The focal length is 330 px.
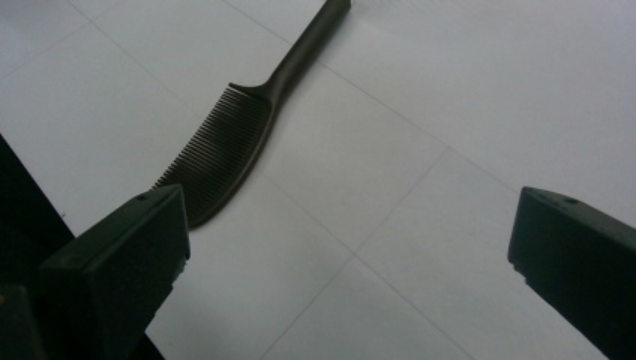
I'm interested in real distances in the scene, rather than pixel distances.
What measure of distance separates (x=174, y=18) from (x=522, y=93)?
0.929 feet

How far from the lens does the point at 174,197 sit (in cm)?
8.3

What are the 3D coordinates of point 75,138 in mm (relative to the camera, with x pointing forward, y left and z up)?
(236, 176, 31)

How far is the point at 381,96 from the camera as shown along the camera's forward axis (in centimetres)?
23.1

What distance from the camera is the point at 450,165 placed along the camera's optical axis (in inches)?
8.11

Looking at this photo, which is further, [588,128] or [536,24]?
[536,24]

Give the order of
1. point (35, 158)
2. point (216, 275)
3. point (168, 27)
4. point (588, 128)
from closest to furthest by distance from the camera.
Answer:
1. point (216, 275)
2. point (588, 128)
3. point (35, 158)
4. point (168, 27)

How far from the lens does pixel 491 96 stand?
22.4cm

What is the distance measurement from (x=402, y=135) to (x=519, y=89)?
0.298 feet

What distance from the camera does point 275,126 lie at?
0.746 feet

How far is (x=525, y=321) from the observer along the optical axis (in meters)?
0.168

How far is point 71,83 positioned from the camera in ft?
0.847

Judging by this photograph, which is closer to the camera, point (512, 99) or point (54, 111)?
point (512, 99)

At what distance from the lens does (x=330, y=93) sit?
0.236m

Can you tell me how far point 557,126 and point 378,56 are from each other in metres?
0.130

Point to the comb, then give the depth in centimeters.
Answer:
[231, 138], 22.0 centimeters

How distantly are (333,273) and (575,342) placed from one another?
0.126 m

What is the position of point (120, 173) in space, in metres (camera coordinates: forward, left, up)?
(0.221, 0.134, 0.005)
